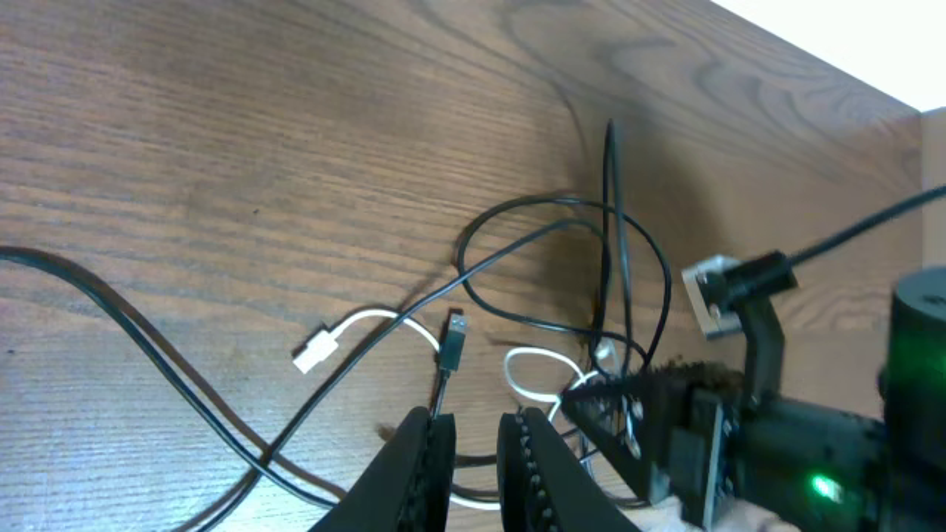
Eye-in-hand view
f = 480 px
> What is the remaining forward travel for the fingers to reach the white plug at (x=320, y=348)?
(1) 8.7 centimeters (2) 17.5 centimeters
2
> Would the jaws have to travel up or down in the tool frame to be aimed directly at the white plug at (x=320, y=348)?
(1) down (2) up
1
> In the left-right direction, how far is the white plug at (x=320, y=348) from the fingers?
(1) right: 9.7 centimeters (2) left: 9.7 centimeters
2
